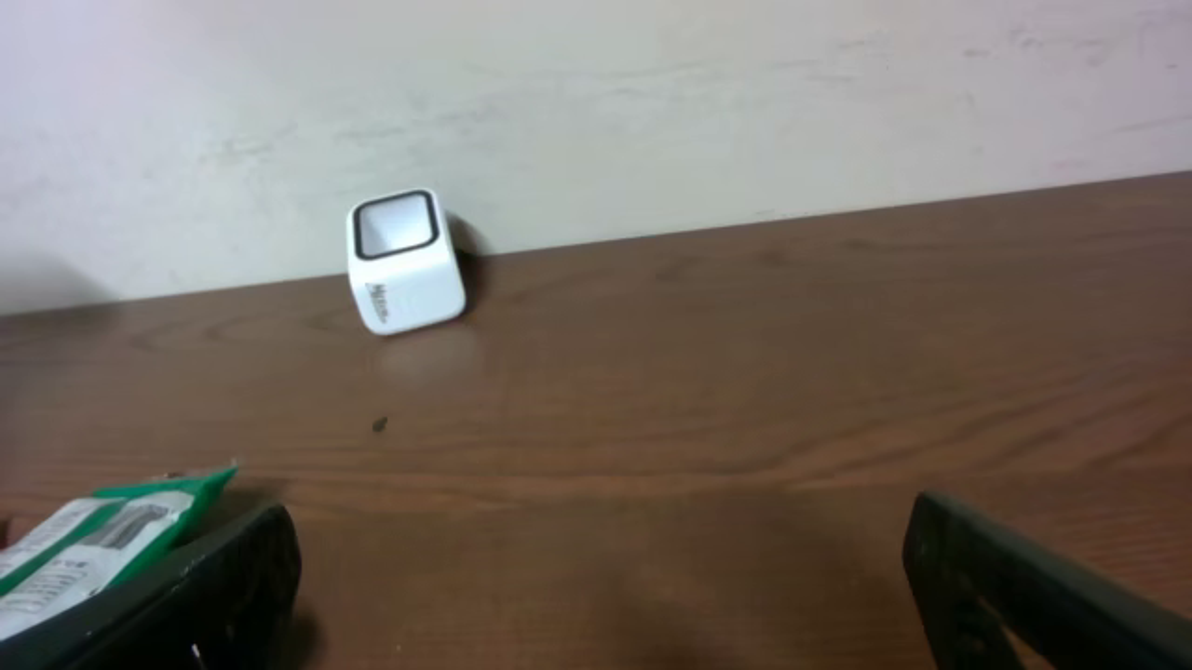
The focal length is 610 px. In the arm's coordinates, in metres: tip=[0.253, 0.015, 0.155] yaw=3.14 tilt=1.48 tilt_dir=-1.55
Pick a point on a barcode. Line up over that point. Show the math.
Barcode: at (125, 523)
Where the gripper would land: below the image
Gap right in the image ≈ -0.262 m
Gap up in the image ≈ 0.149 m
Image right, in the arm's axes = (cos(yaw), sin(yaw)) = (cos(3.14), sin(3.14)) = (-1.000, 0.002)
Image up, in the arm's axes = (-sin(yaw), cos(yaw)) = (-0.002, -1.000)
Move = gap right * image right + gap up * image up = -0.262 * (-1.000, 0.002) + 0.149 * (-0.002, -1.000) = (0.262, -0.150) m
Goal = tip + move = (0.253, 0.015) + (0.262, -0.150) = (0.515, -0.135) m
Distance to move = sqrt(0.262^2 + (-0.150)^2) = 0.302 m
Lined up before moving (within 0.02 m)? 0.302 >= 0.02, so no
